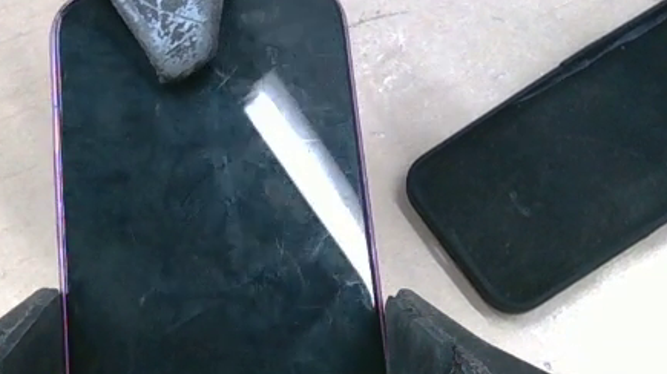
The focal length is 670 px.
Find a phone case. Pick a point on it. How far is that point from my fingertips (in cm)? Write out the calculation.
Where the fingertips would meet: pixel (227, 303), depth: about 15.0 cm
Phone case: pixel (545, 189), depth: about 26.9 cm
Ahead = object depth - fingertip depth = 26.9 - 15.0 = 11.9 cm
Right of the fingertips: about 12.7 cm
Down from the fingertips: about -3.4 cm
Distance = sqrt(ahead^2 + right^2 + down^2) = sqrt(11.9^2 + 12.7^2 + (-3.4)^2) = 17.7 cm
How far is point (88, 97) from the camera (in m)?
0.146
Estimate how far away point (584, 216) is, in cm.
26.2
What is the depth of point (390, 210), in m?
0.283
